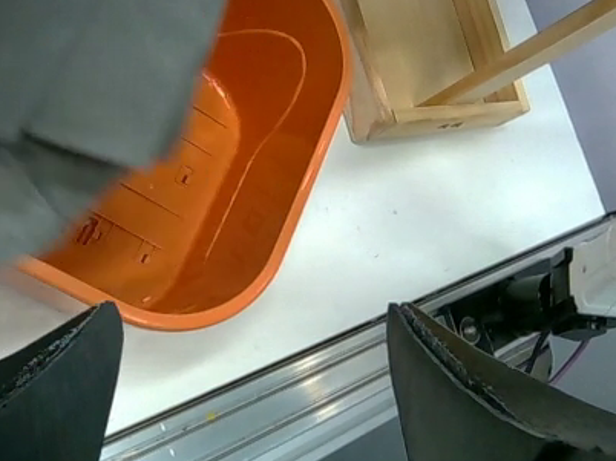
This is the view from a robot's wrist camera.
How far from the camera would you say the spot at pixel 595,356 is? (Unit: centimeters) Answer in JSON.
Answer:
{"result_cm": 77.8}
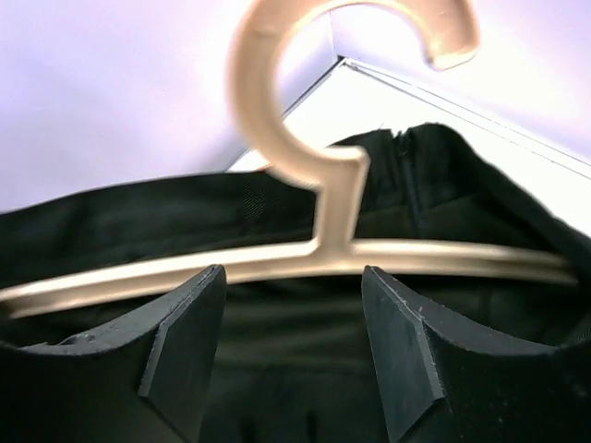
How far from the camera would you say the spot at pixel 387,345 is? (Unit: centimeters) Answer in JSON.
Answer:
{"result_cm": 11.0}
